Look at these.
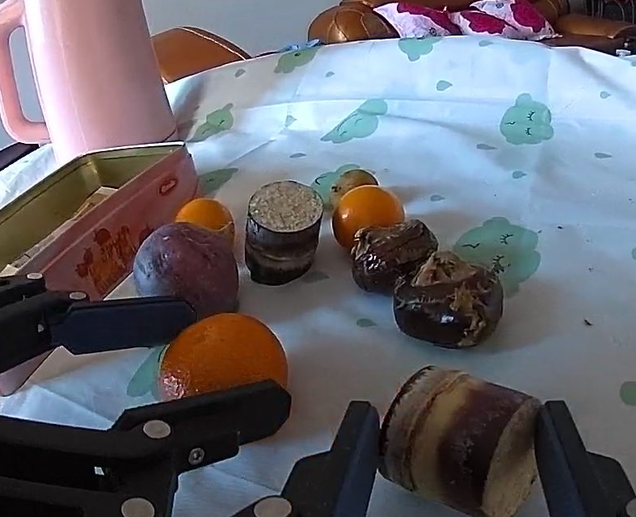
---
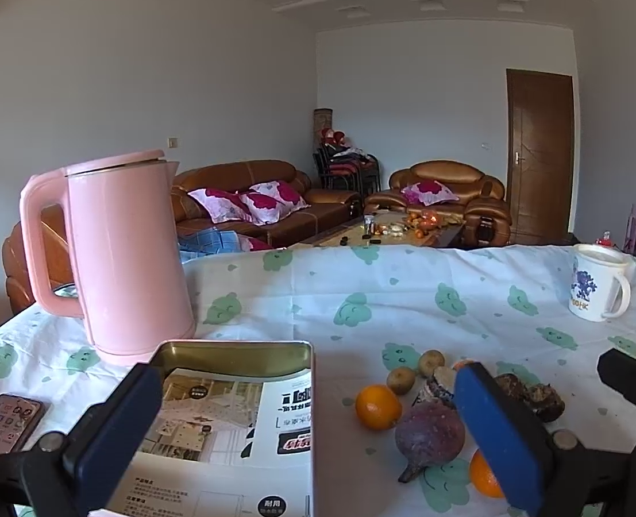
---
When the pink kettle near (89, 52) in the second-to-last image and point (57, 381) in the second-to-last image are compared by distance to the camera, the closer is point (57, 381) in the second-to-last image.
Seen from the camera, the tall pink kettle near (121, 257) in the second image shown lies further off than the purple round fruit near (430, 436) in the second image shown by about 11.9 cm.
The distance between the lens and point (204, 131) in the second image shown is 300.1 cm.
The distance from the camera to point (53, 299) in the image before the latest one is 16.0 cm.
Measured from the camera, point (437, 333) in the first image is 17.4 cm away.
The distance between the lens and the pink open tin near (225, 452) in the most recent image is 23.3 cm.
